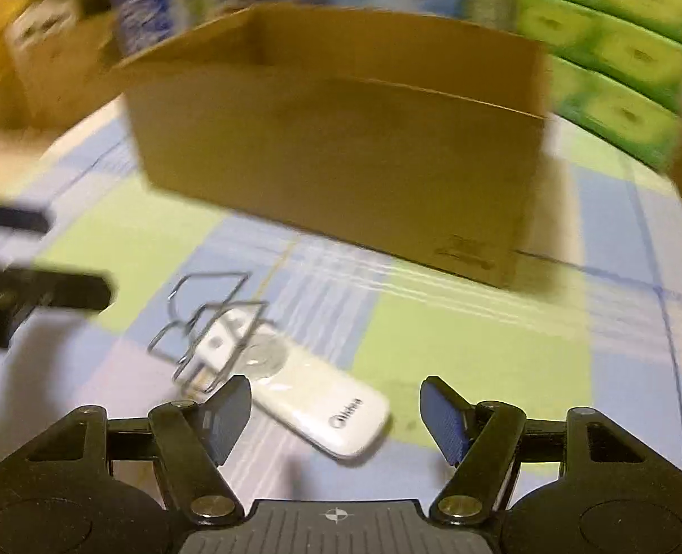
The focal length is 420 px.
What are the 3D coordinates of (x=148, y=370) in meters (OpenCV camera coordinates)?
(-0.115, 0.055, 0.229)

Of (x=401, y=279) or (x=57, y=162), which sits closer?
(x=401, y=279)

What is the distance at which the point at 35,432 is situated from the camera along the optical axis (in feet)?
0.623

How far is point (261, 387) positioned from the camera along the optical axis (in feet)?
0.677

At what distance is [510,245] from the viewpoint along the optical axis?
9.79 inches

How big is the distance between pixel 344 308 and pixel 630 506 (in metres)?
0.224

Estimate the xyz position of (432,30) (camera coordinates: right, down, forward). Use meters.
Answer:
(0.090, -0.242, 0.357)

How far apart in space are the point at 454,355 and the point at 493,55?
0.961ft

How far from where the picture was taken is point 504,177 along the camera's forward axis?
8.64 inches

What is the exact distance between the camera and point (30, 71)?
994 millimetres

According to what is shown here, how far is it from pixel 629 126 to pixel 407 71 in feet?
0.941

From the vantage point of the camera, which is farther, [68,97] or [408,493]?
[68,97]

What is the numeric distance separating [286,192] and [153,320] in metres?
0.130

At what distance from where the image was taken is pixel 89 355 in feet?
0.766

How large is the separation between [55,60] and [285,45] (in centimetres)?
106.2

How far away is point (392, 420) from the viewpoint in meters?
0.209

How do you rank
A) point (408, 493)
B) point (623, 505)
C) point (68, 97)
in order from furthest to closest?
point (68, 97) → point (408, 493) → point (623, 505)

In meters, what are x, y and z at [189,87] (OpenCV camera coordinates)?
(-0.107, -0.135, 0.264)

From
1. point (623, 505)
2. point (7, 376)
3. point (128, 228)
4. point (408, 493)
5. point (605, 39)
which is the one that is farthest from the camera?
point (605, 39)

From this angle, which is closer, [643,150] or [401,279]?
[401,279]

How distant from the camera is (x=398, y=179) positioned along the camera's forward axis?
25.2 centimetres

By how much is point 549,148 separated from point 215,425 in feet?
1.532

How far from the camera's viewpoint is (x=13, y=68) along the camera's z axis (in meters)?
0.989
